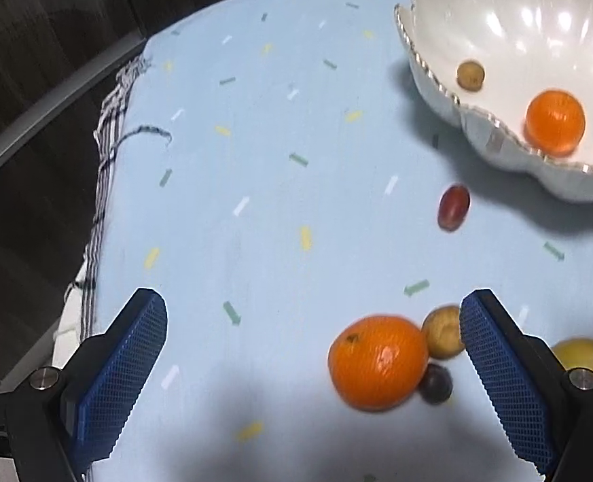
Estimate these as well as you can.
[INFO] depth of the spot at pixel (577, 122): 218mm
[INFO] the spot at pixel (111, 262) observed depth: 245mm
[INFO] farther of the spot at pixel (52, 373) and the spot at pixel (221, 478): The spot at pixel (221, 478)
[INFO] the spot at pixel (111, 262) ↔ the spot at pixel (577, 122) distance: 318mm
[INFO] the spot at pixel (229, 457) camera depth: 183mm
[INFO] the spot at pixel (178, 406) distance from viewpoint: 199mm
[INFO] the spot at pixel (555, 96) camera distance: 225mm
